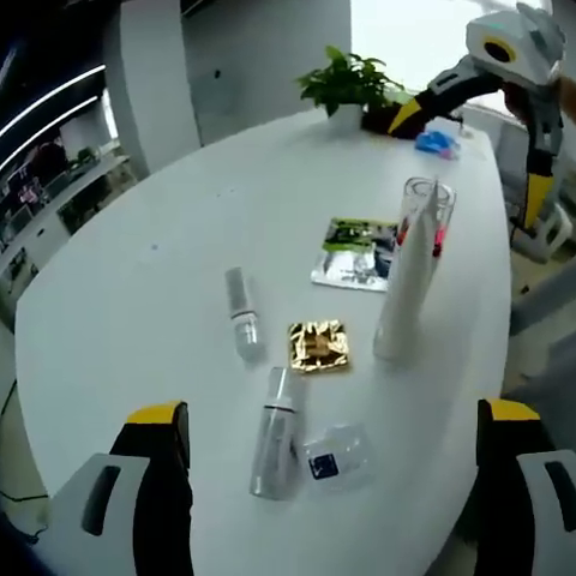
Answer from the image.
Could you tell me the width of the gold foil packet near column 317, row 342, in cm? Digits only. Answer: 6.1
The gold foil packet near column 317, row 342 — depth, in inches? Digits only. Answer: 10.6
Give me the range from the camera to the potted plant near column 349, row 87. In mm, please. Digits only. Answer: 644
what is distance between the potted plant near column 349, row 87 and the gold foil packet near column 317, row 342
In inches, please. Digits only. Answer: 33.4
